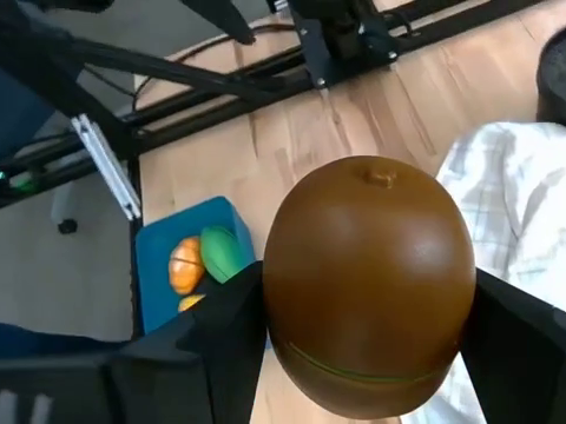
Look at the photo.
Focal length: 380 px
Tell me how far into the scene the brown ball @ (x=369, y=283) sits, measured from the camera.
Approx. 2.8 inches.
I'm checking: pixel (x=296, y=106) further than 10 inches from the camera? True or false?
True.
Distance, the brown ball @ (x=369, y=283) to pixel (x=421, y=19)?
Approx. 23.5 inches.
